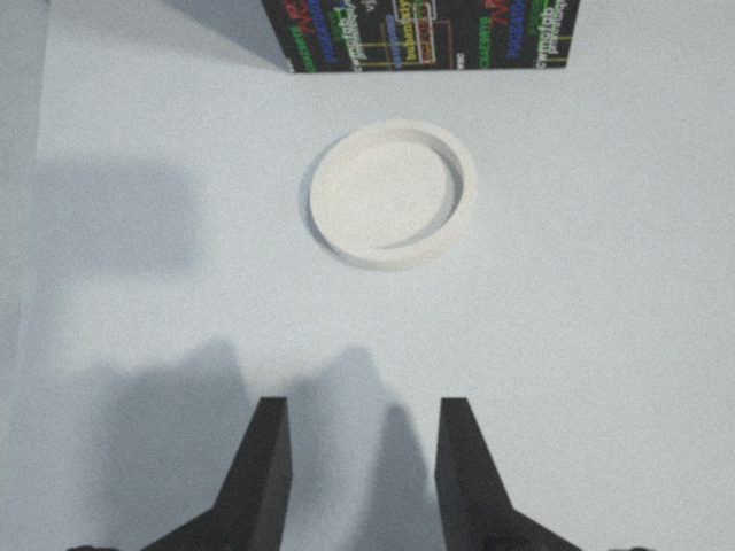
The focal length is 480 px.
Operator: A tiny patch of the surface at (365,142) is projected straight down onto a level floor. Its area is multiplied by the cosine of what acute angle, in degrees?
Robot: 86
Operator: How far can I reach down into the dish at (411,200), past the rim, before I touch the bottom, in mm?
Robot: 7
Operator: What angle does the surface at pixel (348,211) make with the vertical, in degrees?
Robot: 90
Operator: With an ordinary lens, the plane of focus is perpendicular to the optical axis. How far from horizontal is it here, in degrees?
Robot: 27
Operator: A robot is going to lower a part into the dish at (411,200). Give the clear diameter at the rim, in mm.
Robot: 44
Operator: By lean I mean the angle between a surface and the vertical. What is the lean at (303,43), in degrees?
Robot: 0
